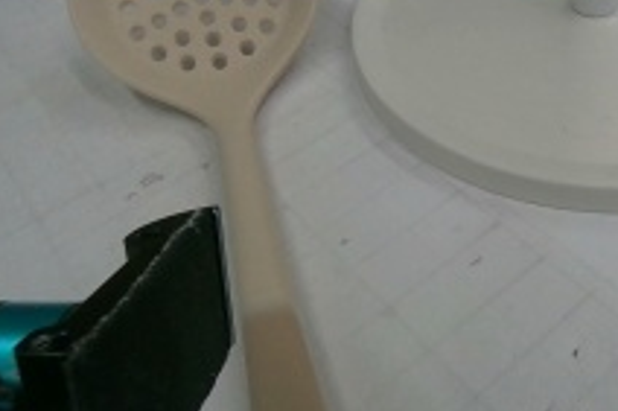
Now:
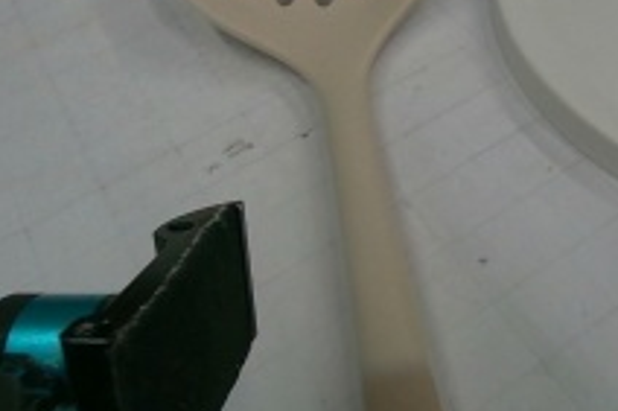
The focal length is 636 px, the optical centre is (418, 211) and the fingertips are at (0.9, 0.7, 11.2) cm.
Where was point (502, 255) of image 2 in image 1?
[359, 235]
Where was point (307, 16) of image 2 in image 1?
[206, 76]
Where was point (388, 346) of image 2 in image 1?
[267, 307]
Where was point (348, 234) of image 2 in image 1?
[238, 232]
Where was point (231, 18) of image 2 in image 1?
[144, 81]
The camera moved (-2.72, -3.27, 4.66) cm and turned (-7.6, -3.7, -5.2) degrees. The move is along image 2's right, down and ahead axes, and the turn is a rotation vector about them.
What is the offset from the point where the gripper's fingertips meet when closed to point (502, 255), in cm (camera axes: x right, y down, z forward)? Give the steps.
In image 1: (359, 235)
Lens distortion: small
With the camera's turn undone = (359, 235) rotated by (7.6, 3.7, 5.2) degrees = (402, 147)
Parallax in y = 147 − 255 = -108 px
Pixels from centre = 147 − 211 = -64 px
Depth = (focal length × move down − pixels from centre × move ahead) ÷ parallax = (636 × (-3.27) − (-64) × 4.66) ÷ (-108) = (-2079.72 − (-298.24)) ÷ (-108) = -1781.48 ÷ (-108) = 16.5 cm
Right of the camera = (x − centre x) × depth ÷ focal length = (502 − 418) × 16.5 ÷ 636 = 2.2 cm
Down from the camera = (y − centre y) × depth ÷ focal length = (255 − 211) × 16.5 ÷ 636 = 1.1 cm
From the fingertips = (right, down, depth) − fingertips = (2.2, 1.1, 16.5) − (0.9, 0.7, 11.2) = (1.3, 0.4, 5.3) cm
Would the fingertips close on that exact spot? no
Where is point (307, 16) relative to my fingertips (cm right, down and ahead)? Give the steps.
In image 1: (206, 76)
Lens distortion: small
With the camera's turn undone = (206, 76) rotated by (7.6, 3.7, 5.2) degrees = (260, -29)
Parallax in x = 260 − 307 = -47 px
Pixels from centre = 260 − 418 = -158 px
Depth = (focal length × move right − pixels from centre × move ahead) ÷ parallax = (636 × (-2.72) − (-158) × 4.66) ÷ (-47) = (-1729.92 − (-736.28)) ÷ (-47) = -993.64 ÷ (-47) = 21.1 cm
Right of the camera = (x − centre x) × depth ÷ focal length = (307 − 418) × 21.1 ÷ 636 = -3.7 cm
Down from the camera = (y − centre y) × depth ÷ focal length = (16 − 211) × 21.1 ÷ 636 = -6.5 cm
From the fingertips = (right, down, depth) − fingertips = (-3.7, -6.5, 21.1) − (0.9, 0.7, 11.2) = (-4.6, -7.2, 9.9) cm
Would the fingertips close on that exact spot? no
